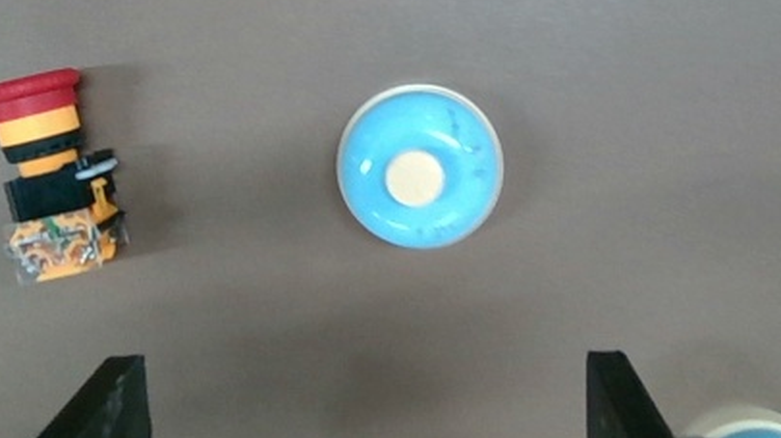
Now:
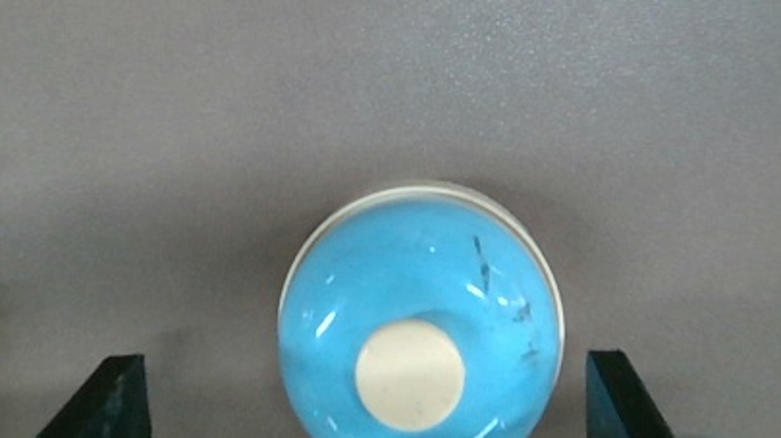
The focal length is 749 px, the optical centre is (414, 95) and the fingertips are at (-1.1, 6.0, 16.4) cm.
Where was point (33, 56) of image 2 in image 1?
[186, 6]
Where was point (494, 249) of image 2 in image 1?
[460, 116]
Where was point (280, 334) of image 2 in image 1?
[339, 169]
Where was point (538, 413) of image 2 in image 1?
[487, 209]
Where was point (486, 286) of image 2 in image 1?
[455, 134]
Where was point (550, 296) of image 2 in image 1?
[493, 144]
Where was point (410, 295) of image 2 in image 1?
[414, 139]
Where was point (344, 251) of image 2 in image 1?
[376, 119]
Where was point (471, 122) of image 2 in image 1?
[450, 48]
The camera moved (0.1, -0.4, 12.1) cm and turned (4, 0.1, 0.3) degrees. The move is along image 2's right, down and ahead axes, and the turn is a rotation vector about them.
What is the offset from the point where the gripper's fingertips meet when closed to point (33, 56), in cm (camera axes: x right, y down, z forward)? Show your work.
Same point in image 1: (186, 6)
Lens distortion: small
Without the rotation = (186, 6) rotated by (-4, -0.1, -0.3) degrees = (186, 60)
Disparity in x = 186 − 33 = 153 px
Pixels from centre = 186 − 414 = -228 px
Depth = (focal length × move right − pixels from centre × move ahead) / disparity = (749 × 0.1 − (-228) × 12.1) / 153 = (74.9 − (-2758.8)) / 153 = 2833.7 / 153 = 18.5 cm
Right of the camera = (x − centre x) × depth / focal length = (33 − 414) × 18.5 / 749 = -9.4 cm
Down from the camera = (y − centre y) × depth / focal length = (56 − 95) × 18.5 / 749 = -1.0 cm
Offset = (right, down, depth) − fingertips = (-9.4, -1.0, 18.5) − (-1.1, 6.0, 16.4) = (-8.3, -7.0, 2.1) cm
Between the fingers? no
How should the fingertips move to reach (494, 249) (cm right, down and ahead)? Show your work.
Same point in image 1: (460, 116)
Lens distortion: small
Without the rotation = (460, 116) rotated by (-4, -0.1, -0.3) degrees = (459, 168)
Disparity in y = 168 − 249 = -81 px
Pixels from centre = 168 − 95 = 73 px
Depth = (focal length × move down − pixels from centre × move ahead) / disparity = (749 × (-0.4) − 73 × 12.1) / (-81) = (-299.6 − 883.3) / (-81) = -1182.9 / (-81) = 14.6 cm
Right of the camera = (x − centre x) × depth / focal length = (494 − 414) × 14.6 / 749 = 1.6 cm
Down from the camera = (y − centre y) × depth / focal length = (249 − 95) × 14.6 / 749 = 3.0 cm
Offset = (right, down, depth) − fingertips = (1.6, 3.0, 14.6) − (-1.1, 6.0, 16.4) = (2.7, -3.0, -1.8) cm
Between the fingers? no
